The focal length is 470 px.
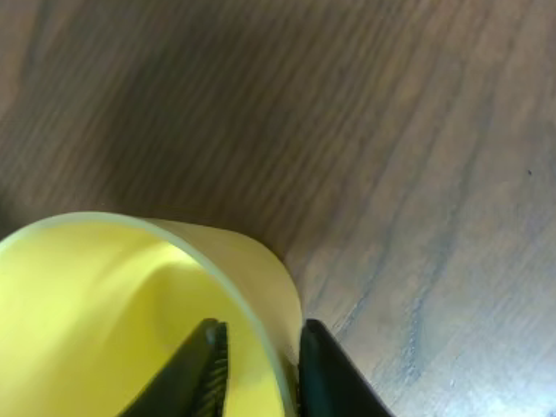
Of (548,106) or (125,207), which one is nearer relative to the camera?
(548,106)

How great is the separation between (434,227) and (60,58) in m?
0.151

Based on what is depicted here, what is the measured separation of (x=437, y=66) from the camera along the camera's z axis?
0.502ft

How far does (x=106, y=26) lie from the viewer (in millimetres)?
172

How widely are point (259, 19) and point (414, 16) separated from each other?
5.2 centimetres

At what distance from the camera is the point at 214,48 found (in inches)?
6.51

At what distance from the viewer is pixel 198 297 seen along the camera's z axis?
0.162m

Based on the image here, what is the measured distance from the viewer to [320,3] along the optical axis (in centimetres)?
15.9

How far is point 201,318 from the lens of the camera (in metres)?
0.163

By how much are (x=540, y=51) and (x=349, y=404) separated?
0.134 m

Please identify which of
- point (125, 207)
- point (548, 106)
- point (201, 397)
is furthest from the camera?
point (125, 207)

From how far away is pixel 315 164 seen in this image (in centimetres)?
16.1

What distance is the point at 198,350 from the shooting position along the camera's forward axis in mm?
77

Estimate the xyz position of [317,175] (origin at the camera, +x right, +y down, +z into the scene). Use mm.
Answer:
(13, -12, 161)

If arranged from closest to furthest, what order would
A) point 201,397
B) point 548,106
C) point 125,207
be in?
1. point 201,397
2. point 548,106
3. point 125,207

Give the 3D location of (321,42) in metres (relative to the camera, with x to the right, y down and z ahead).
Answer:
(0.015, -0.057, 0.159)

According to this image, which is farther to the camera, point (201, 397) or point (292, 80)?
point (292, 80)

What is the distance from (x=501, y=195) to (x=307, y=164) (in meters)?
0.062

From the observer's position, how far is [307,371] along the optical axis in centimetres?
7.6

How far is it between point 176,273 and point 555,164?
0.126 metres

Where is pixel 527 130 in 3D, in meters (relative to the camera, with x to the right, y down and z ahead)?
(0.078, -0.025, 0.149)

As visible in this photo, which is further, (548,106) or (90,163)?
(90,163)
